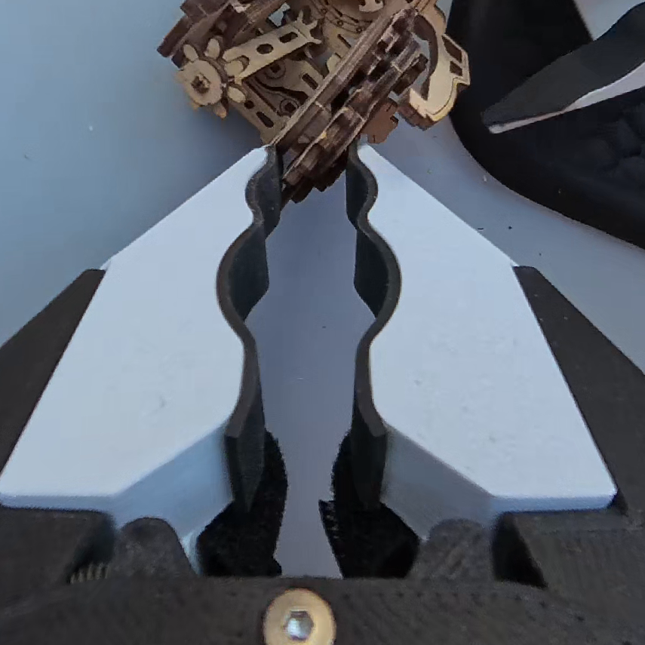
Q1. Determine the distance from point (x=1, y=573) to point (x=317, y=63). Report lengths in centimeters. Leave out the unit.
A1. 12.3

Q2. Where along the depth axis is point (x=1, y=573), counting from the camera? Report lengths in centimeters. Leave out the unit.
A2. 6.3

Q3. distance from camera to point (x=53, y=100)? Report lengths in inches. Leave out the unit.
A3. 6.3

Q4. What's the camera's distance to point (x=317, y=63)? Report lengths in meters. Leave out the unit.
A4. 0.143

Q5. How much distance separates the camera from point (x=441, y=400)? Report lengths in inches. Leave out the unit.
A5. 3.0

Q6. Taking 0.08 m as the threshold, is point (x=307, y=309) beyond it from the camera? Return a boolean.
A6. true

